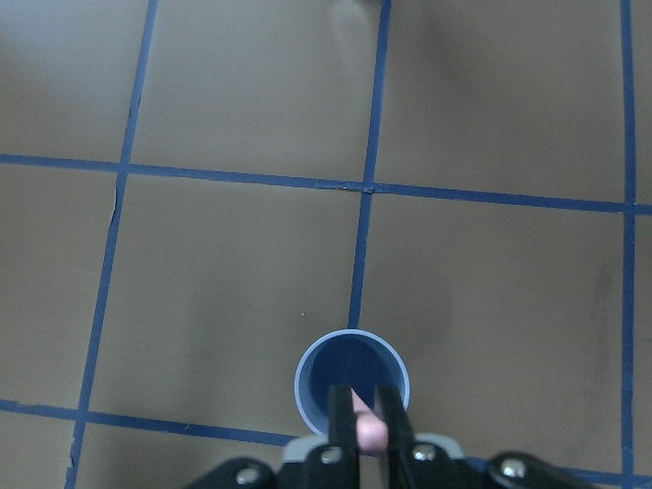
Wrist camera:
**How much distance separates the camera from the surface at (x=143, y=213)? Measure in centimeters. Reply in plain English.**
The depth of the surface at (x=143, y=213) is 46.3 cm.

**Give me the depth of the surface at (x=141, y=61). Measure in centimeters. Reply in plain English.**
In camera coordinates, the surface at (x=141, y=61) has a depth of 48.8 cm.

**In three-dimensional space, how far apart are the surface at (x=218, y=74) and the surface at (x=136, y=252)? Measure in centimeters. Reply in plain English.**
distance from the surface at (x=218, y=74) to the surface at (x=136, y=252) is roughly 19.5 cm

